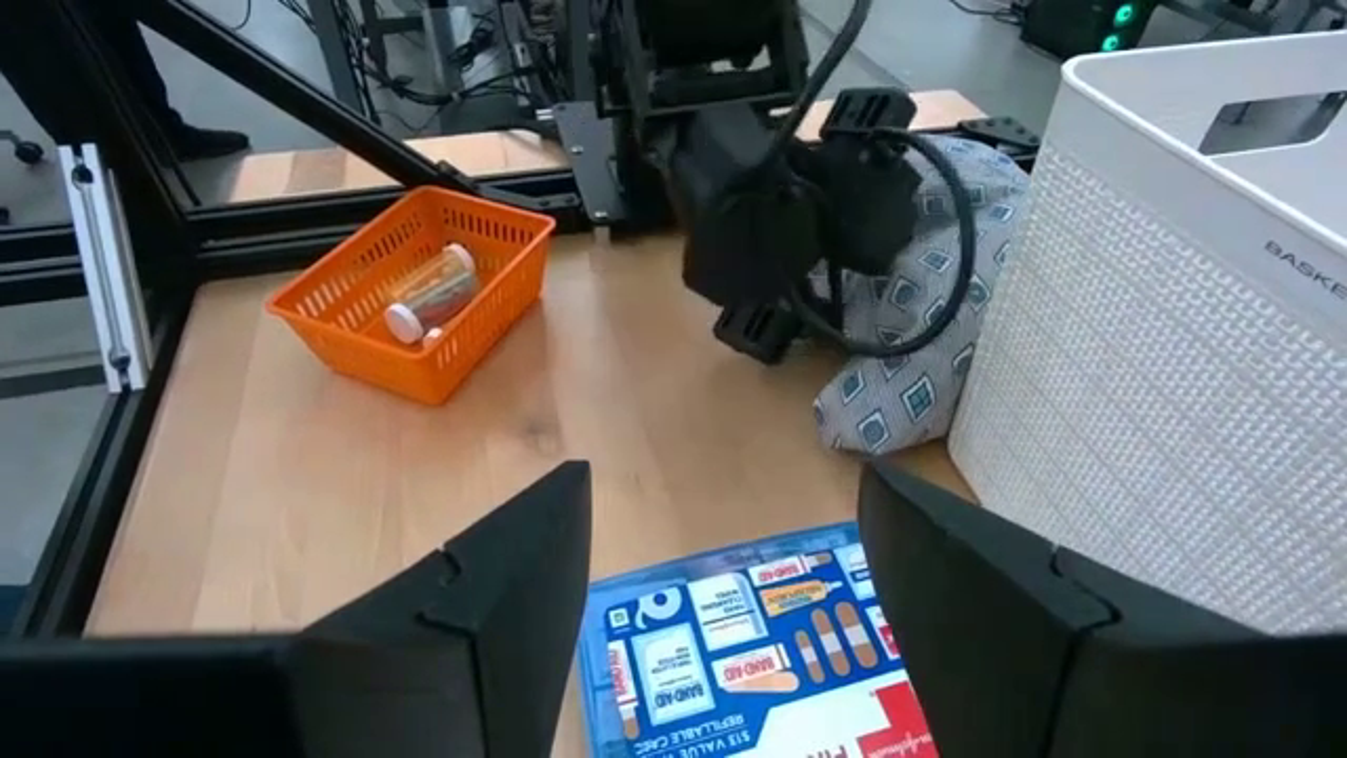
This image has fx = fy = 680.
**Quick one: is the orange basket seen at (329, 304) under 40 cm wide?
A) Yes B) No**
A)

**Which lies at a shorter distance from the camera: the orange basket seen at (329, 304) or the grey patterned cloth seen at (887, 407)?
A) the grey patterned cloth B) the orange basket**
A)

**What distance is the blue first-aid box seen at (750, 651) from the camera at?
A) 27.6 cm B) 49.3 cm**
A)

